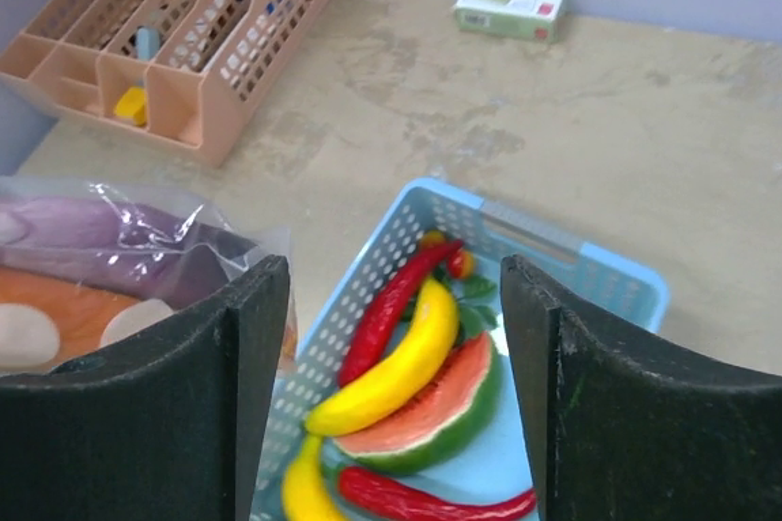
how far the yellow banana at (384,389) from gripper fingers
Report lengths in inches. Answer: 11.0
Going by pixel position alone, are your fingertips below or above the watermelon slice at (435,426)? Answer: above
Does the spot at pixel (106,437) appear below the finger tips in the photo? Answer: yes
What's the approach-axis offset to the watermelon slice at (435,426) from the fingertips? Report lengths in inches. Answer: 1.4
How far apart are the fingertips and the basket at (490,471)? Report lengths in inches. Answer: 12.3
